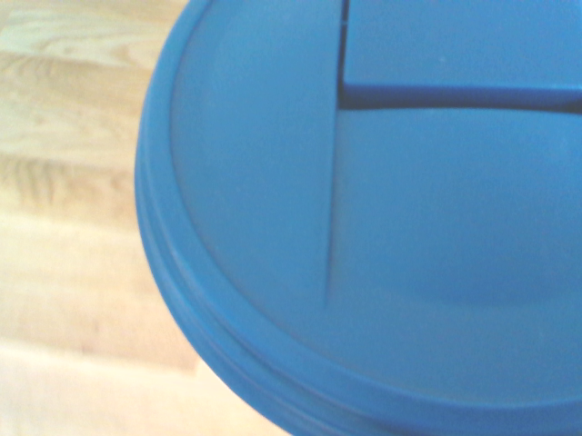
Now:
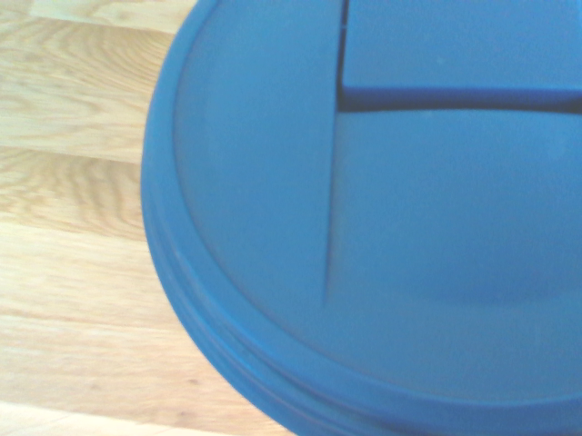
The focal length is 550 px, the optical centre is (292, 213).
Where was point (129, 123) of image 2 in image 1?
[65, 132]
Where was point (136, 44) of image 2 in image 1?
[76, 71]
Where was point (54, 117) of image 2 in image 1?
[6, 127]
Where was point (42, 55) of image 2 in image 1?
[2, 80]
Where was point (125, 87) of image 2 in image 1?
[64, 105]
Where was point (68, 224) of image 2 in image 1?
[10, 208]
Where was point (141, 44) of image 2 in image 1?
[80, 72]
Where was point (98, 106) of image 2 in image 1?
[42, 119]
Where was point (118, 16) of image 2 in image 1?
[64, 50]
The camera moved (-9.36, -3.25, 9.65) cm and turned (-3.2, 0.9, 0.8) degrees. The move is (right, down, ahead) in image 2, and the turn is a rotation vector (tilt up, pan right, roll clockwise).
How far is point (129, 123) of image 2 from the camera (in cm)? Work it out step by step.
In image 1: (65, 132)
Lens distortion: small
With the camera's turn undone = (65, 132) rotated by (3.2, -0.9, -0.8) degrees = (51, 103)
Disparity in x = 51 - 129 = -78 px
Pixels from centre = 51 - 292 = -241 px
Depth = (focal length * move right - pixels from centre * move ahead) / disparity = (550 * (-9.36) - (-241) * 9.65) / (-78) = (-5148 - (-2325.65)) / (-78) = -2822.35 / (-78) = 36.2 cm
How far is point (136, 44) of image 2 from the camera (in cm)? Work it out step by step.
In image 1: (76, 71)
Lens distortion: small
With the camera's turn undone = (76, 71) rotated by (3.2, -0.9, -0.8) degrees = (60, 40)
Disparity in x = 60 - 136 = -76 px
Pixels from centre = 60 - 292 = -232 px
Depth = (focal length * move right - pixels from centre * move ahead) / disparity = (550 * (-9.36) - (-232) * 9.65) / (-76) = (-5148 - (-2238.8)) / (-76) = -2909.2 / (-76) = 38.3 cm
